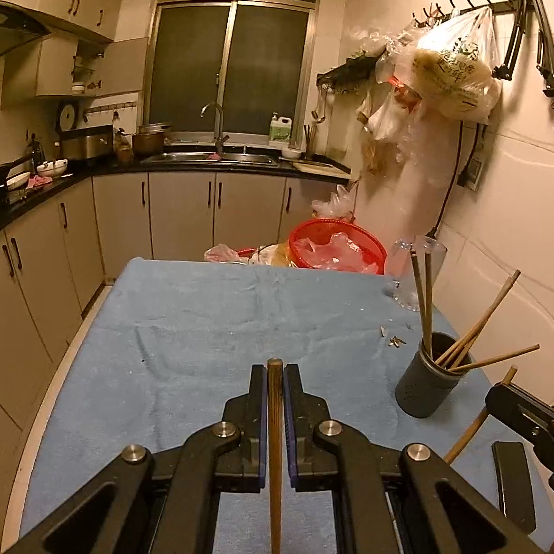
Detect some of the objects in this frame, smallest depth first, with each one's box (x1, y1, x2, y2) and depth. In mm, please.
dark gray cup: [395, 332, 464, 418], 320 mm
clear glass pitcher: [385, 235, 447, 311], 564 mm
red plastic basket: [289, 218, 387, 274], 1013 mm
white bowl: [37, 159, 68, 178], 1040 mm
metal cooking pot: [60, 125, 114, 161], 1113 mm
white plastic bag: [311, 184, 355, 222], 1237 mm
metal cooking pot: [132, 123, 171, 157], 1488 mm
metal faucet: [201, 101, 229, 155], 1603 mm

